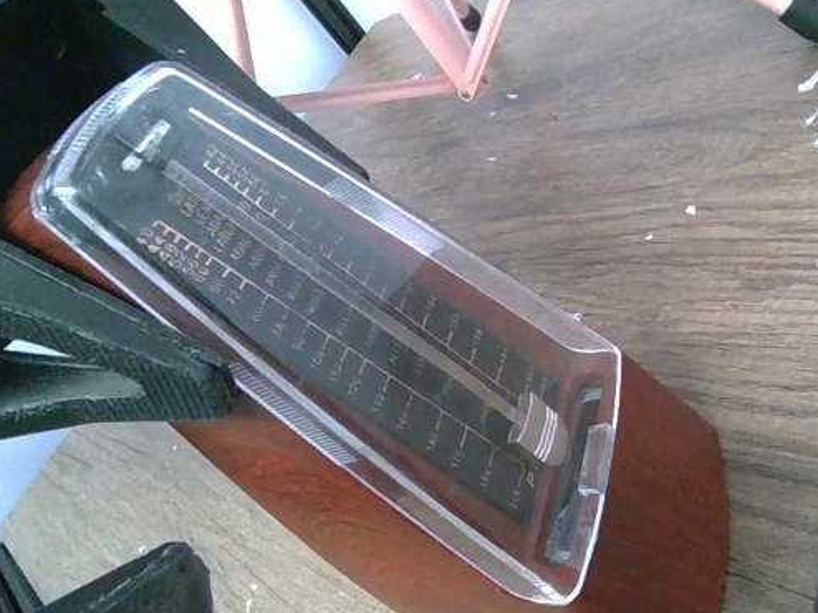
Which direction on screen, down or up, brings the metronome to the pink stand near (x=461, y=52)? up
to line up with the metronome, should the gripper go left or right? left
Is the claw left of the pink stand near (x=461, y=52)? (yes/no) No.
To reach the metronome, which is stationary, would the pink stand near (x=461, y=52) move closer to the camera or farther from the camera? closer
